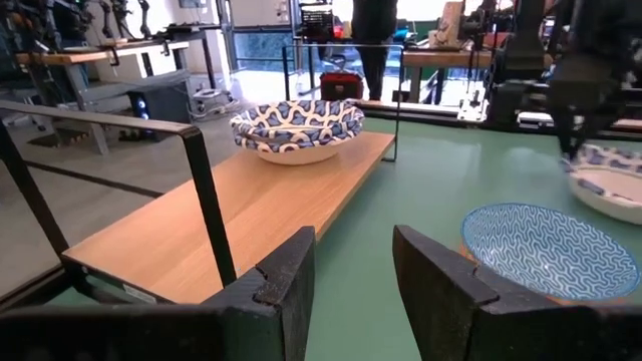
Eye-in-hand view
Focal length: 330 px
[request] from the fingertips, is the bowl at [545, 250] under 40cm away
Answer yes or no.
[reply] Yes
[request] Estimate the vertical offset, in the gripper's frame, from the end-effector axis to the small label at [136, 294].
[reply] 11.7cm down
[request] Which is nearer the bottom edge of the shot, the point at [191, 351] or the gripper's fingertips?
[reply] The point at [191, 351]
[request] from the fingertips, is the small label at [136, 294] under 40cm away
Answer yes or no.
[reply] Yes
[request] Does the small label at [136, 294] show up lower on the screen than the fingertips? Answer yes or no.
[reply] Yes
